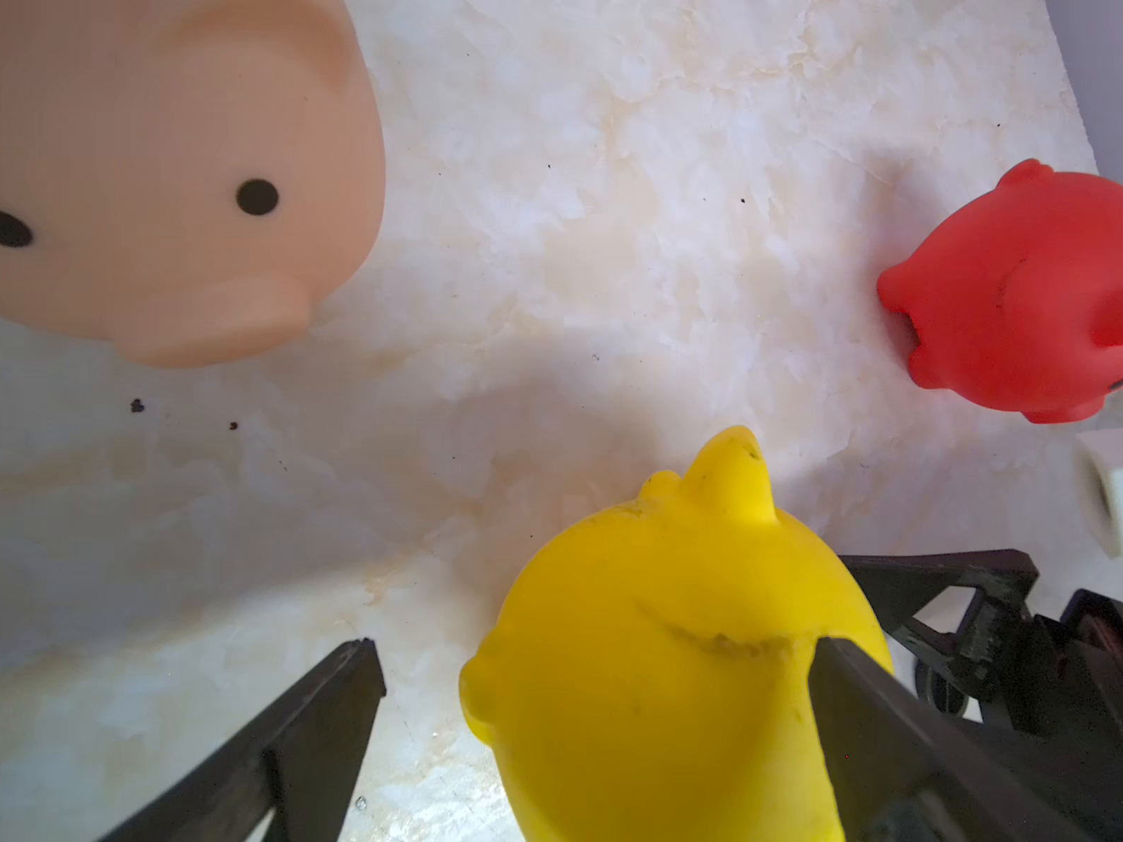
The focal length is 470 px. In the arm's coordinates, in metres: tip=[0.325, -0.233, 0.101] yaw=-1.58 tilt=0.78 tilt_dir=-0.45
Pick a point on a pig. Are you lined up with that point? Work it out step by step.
Pig: at (148, 147)
Spot straight below the gripper: (497, 600)
Gap right in the image ~ -0.082 m
Gap up in the image ~ 0.085 m
Image right, in the arm's axes = (cos(yaw), sin(yaw)) = (cos(-1.58), sin(-1.58)) = (-0.009, -1.000)
Image up, in the arm's axes = (-sin(yaw), cos(yaw)) = (1.000, -0.009)
Move = gap right * image right + gap up * image up = -0.082 * (-0.009, -1.000) + 0.085 * (1.000, -0.009) = (0.086, 0.081) m
Target = tip + move = (0.325, -0.233) + (0.086, 0.081) = (0.411, -0.152) m
Distance to move = sqrt(0.086**2 + 0.081**2) = 0.118 m
Lined up (within 0.02 m)? 0.118 >= 0.02, so no
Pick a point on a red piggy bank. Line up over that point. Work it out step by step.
Red piggy bank: at (1042, 293)
Spot straight below the gripper: (497, 600)
Gap right in the image ~ 0.231 m
Gap up in the image ~ 0.121 m
Image right, in the arm's axes = (cos(yaw), sin(yaw)) = (cos(-1.58), sin(-1.58)) = (-0.009, -1.000)
Image up, in the arm's axes = (-sin(yaw), cos(yaw)) = (1.000, -0.009)
Move = gap right * image right + gap up * image up = 0.231 * (-0.009, -1.000) + 0.121 * (1.000, -0.009) = (0.119, -0.232) m
Target = tip + move = (0.325, -0.233) + (0.119, -0.232) = (0.444, -0.465) m
Distance to move = sqrt(0.119**2 + (-0.232)**2) = 0.261 m
Already lined up (within 0.02 m)? 0.261 >= 0.02, so no
